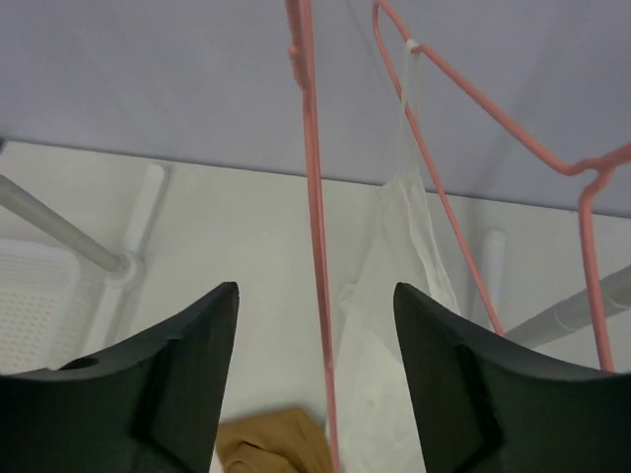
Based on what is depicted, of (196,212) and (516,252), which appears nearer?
(516,252)

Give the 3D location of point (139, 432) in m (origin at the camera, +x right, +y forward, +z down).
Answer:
(-0.032, 0.069, 0.035)

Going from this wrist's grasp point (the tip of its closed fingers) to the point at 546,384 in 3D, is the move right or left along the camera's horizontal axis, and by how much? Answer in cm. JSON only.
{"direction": "right", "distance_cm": 3.2}

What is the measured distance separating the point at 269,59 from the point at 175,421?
415mm

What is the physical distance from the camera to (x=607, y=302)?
22.3 cm

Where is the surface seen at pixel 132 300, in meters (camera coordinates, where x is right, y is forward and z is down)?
(-0.275, 0.566, 0.087)

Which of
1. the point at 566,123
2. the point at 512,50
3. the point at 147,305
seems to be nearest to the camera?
the point at 512,50

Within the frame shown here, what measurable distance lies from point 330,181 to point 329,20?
286 mm

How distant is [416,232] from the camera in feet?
1.038

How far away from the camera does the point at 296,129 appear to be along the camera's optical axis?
528mm

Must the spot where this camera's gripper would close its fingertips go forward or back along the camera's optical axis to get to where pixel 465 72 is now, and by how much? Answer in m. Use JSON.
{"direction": "forward", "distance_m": 0.242}

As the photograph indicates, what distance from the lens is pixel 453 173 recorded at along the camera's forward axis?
0.559 metres

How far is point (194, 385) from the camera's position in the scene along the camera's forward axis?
0.099 m

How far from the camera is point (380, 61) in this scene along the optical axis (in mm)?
399

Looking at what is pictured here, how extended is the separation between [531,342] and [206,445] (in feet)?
1.034

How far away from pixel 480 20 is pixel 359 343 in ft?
1.263

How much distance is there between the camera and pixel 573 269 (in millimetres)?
548

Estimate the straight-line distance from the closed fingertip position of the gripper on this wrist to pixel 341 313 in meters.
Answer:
0.400

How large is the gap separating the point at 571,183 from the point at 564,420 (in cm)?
58.7

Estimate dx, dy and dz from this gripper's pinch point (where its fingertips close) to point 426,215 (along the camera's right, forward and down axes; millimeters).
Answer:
(88, 162, -40)

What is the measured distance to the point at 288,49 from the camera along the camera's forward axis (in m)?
0.404

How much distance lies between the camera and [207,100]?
0.502m

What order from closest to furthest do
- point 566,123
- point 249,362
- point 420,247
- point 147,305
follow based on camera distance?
point 420,247, point 566,123, point 249,362, point 147,305

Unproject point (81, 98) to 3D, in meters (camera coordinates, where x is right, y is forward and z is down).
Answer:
(-0.339, 0.543, -0.203)

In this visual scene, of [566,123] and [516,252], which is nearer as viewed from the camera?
[566,123]

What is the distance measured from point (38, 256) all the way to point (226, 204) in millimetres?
260
